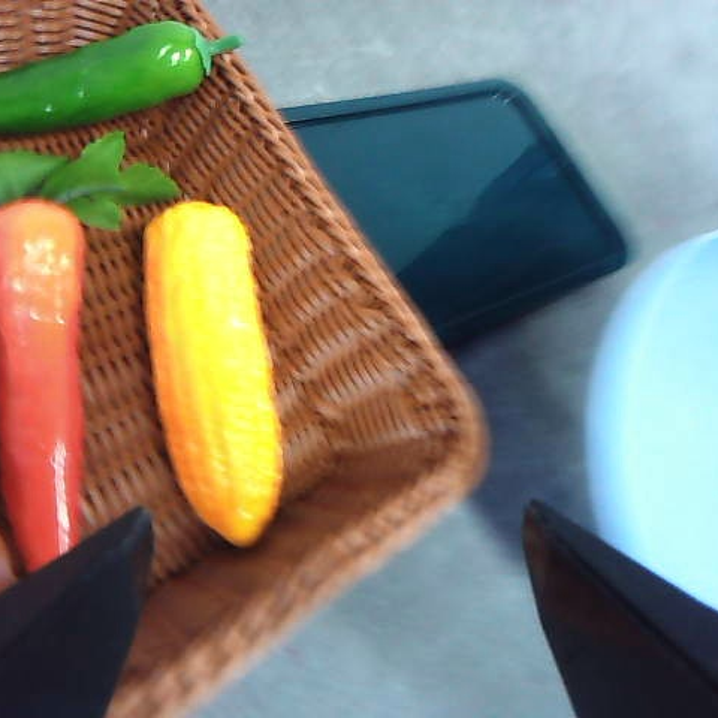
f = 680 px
[request] Someone facing the camera is told to glance toward the green chili pepper at column 62, row 90. With 12 o'clock straight ahead, should they glance nearer 3 o'clock or 9 o'clock?
[reply] 3 o'clock
[request] If you swept your eyes down from the top edge of the picture, which of the green chili pepper at column 62, row 90 or the orange-red carrot would you come to first?
[reply] the green chili pepper
[request] To slide the orange-red carrot to the horizontal centre of the photo, which way should it move, left or right?
[reply] right
[request] Which side of centre, left or right, is the only one the orange-red carrot is absent from?
[reply] right
[request] Reading the picture as a north-up map, is the green chili pepper at column 62, row 90 further south than the orange-red carrot?
[reply] no
[request] Stitching this image onto the left end of a panorama, would the green chili pepper at column 62, row 90 sit nearer the stitch line than the far edge?
[reply] no
